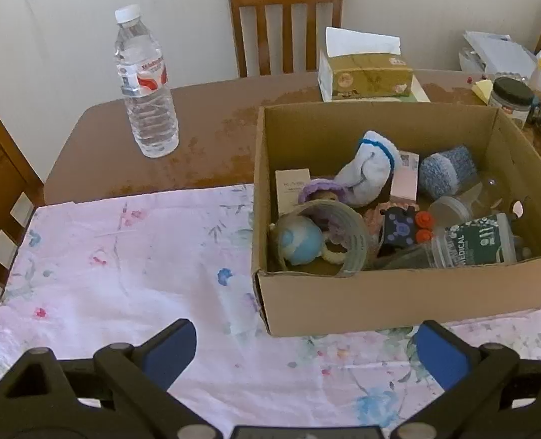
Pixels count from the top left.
What's the front-to-back distance from the open cardboard box @ x=411, y=305 to the tissue box @ x=363, y=74, relative to the camera in centimeters?
Relative to the camera, the tissue box @ x=363, y=74 is deeper than the open cardboard box @ x=411, y=305 by 24.1 cm.
Need depth of the white sock @ x=369, y=171 from the camera. Report lengths in centimeters.
The scene depth at the white sock @ x=369, y=171 is 36.5 cm.
Determine whether the blue round toy @ x=298, y=240 or the point at x=74, y=163 is closer to the camera.
Checking the blue round toy @ x=298, y=240 against the point at x=74, y=163, the one with less depth is the blue round toy @ x=298, y=240.
I'd like to know which is nearer the camera: the pink floral cloth @ x=120, y=279 or the green label @ x=473, y=242.
Between the pink floral cloth @ x=120, y=279 and the green label @ x=473, y=242, the one that comes first in depth is the green label.
Range to the tape roll @ x=351, y=244 in centimeters?
Relative to the camera, the tape roll @ x=351, y=244 sits at a depth of 34.1 cm.
What's the depth of the point at x=52, y=154 in this frame in centimeters?
The point at x=52, y=154 lies at roughly 151.2 cm from the camera.
